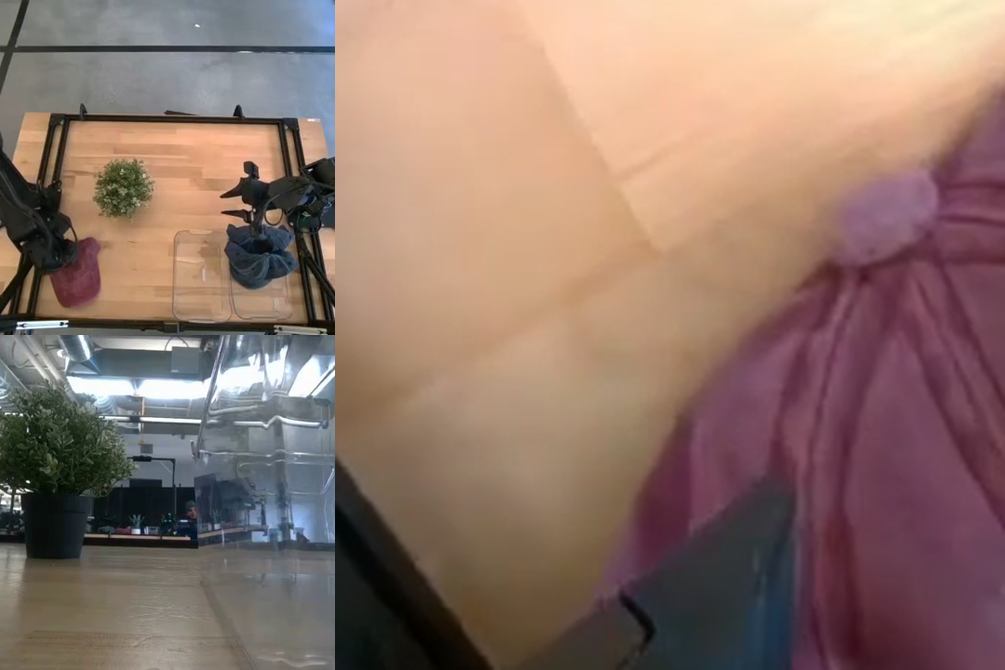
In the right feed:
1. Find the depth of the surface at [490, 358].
Estimated at 14.2 cm.
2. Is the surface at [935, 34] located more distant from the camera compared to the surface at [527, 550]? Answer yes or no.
no
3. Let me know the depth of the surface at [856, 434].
I'd say 13.4 cm.
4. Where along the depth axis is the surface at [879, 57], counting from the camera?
Approximately 12.7 cm.
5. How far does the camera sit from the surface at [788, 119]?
About 13.0 cm.
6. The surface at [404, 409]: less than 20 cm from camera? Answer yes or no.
yes
